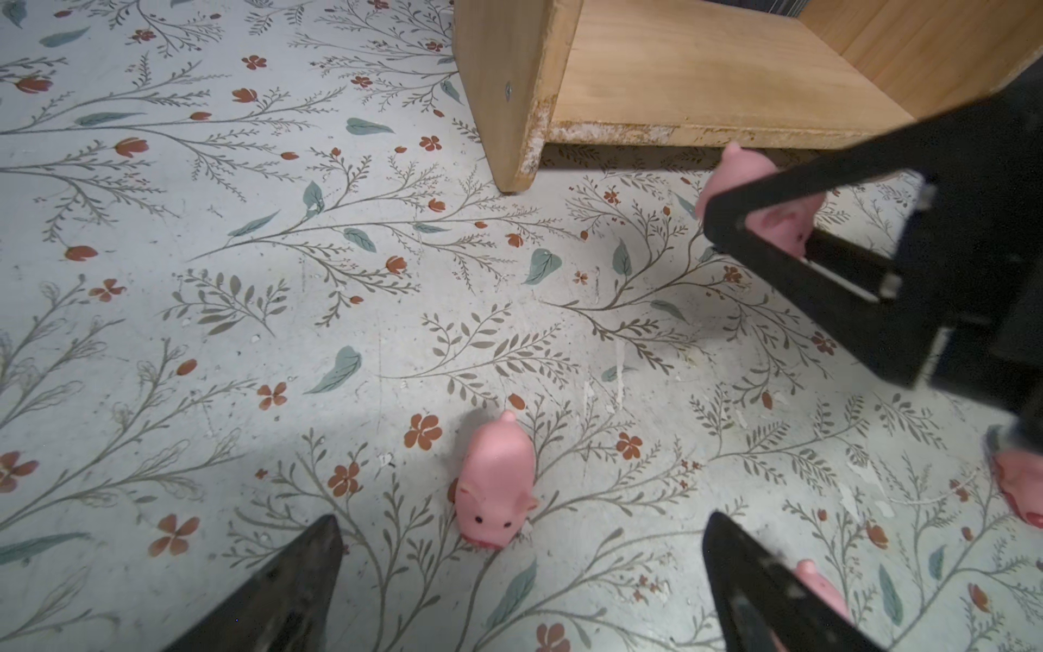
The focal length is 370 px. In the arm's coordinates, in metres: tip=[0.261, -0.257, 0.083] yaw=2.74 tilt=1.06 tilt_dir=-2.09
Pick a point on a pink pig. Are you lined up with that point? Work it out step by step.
Pink pig: pixel (494, 487)
Going straight down, the gripper lands at: (484, 555)
Gap right in the picture ~ 0.000 m
Gap up in the picture ~ 0.021 m
Picture right, in the arm's axes = (cos(yaw), sin(yaw)) = (cos(2.74), sin(2.74)) = (-0.920, 0.391)
Picture up, in the arm's axes = (-sin(yaw), cos(yaw)) = (-0.391, -0.920)
Move = gap right * picture right + gap up * picture up = 0.000 * (-0.920, 0.391) + 0.021 * (-0.391, -0.920) = (-0.008, -0.019) m
Goal = tip + move = (0.261, -0.257) + (-0.008, -0.019) = (0.253, -0.276) m
Distance to move = sqrt((-0.008)**2 + (-0.019)**2) = 0.021 m
Lined up (within 0.02 m)? 0.021 >= 0.02, so no
